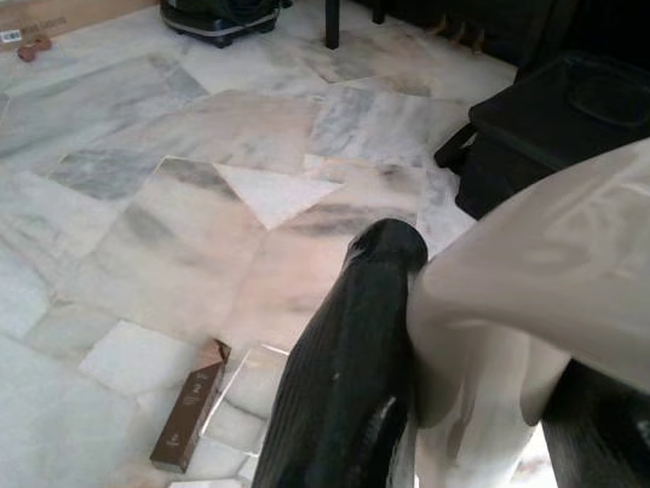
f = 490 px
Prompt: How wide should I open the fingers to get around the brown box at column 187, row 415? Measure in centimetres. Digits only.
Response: 5

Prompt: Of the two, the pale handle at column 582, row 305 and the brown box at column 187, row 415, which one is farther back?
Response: brown box

